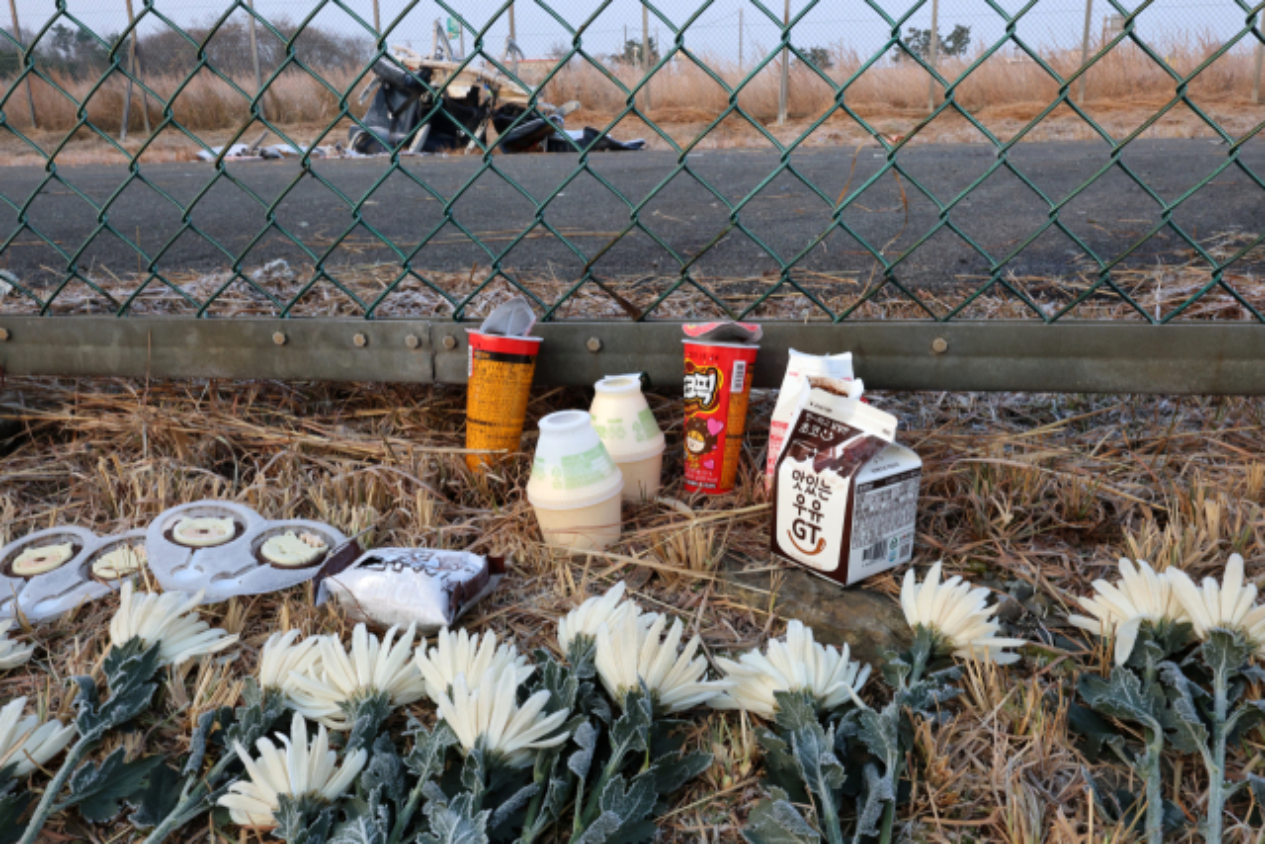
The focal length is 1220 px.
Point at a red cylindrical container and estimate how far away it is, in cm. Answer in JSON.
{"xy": [716, 412], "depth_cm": 95.9}
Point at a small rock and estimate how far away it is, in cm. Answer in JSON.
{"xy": [827, 609], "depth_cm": 83.4}
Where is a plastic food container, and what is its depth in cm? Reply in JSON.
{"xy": [576, 485], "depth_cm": 89.8}
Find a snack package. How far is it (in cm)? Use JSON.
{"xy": [240, 550], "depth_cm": 90.1}
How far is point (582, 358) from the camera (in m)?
1.027
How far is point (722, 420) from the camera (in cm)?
96.1
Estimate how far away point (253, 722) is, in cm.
69.1
